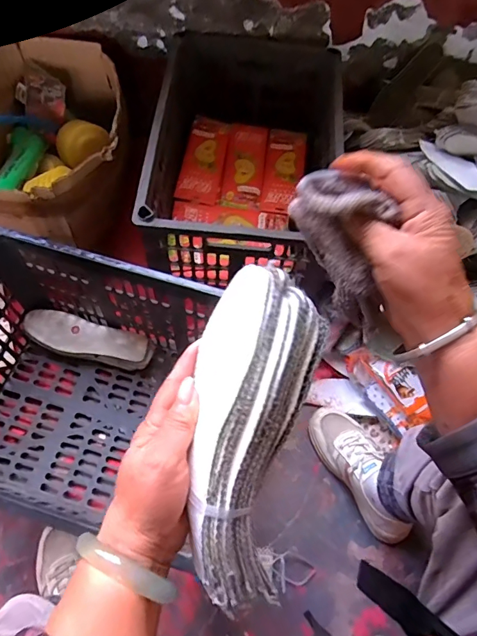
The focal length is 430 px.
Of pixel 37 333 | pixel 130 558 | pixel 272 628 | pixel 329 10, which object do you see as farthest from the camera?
pixel 329 10

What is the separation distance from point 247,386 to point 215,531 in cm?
9.8

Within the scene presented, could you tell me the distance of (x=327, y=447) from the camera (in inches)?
30.03

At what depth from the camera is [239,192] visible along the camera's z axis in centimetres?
96.2

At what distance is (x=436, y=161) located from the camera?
2.460 feet

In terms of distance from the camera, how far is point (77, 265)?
671mm

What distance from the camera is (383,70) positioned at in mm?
1051

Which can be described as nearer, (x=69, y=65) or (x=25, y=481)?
(x=25, y=481)

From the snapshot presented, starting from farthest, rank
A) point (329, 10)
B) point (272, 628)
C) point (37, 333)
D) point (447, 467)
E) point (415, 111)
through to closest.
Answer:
point (415, 111)
point (329, 10)
point (37, 333)
point (272, 628)
point (447, 467)

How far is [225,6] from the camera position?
85.8 centimetres

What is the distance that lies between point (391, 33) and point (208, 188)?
1.781 ft

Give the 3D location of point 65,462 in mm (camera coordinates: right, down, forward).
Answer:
(-304, 254, 758)

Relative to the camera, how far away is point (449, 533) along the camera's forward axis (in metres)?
0.389

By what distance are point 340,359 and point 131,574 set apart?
2.046ft

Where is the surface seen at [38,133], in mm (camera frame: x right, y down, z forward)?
(-409, -378, 883)

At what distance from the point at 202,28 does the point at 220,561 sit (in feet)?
3.170

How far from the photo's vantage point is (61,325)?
81.3 cm

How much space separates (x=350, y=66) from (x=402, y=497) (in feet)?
3.125

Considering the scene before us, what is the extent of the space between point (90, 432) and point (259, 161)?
2.286 feet

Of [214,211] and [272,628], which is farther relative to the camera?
[214,211]

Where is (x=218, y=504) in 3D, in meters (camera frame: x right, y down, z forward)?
(-0.012, 0.119, 0.274)

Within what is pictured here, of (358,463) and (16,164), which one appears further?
(16,164)

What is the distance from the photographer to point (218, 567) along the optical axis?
0.913 ft
